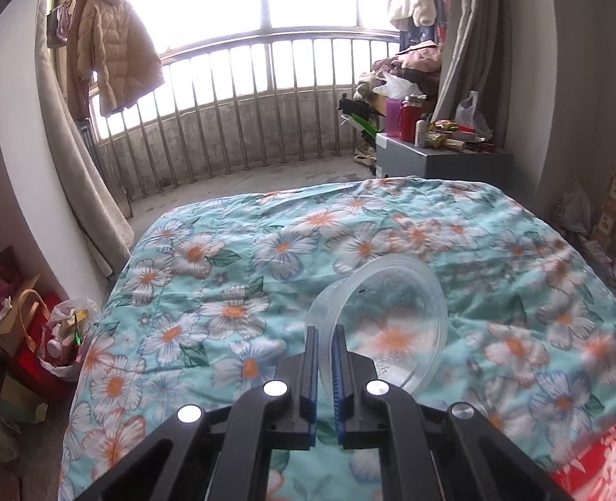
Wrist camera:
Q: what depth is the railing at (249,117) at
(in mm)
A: 1883 millimetres.
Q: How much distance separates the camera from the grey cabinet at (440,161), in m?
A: 0.858 metres.
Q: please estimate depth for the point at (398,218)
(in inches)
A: 11.5 inches.
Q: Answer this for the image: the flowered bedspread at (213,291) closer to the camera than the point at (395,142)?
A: Yes.
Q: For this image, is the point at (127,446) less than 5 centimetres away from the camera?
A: No.
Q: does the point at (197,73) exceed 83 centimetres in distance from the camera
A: Yes.
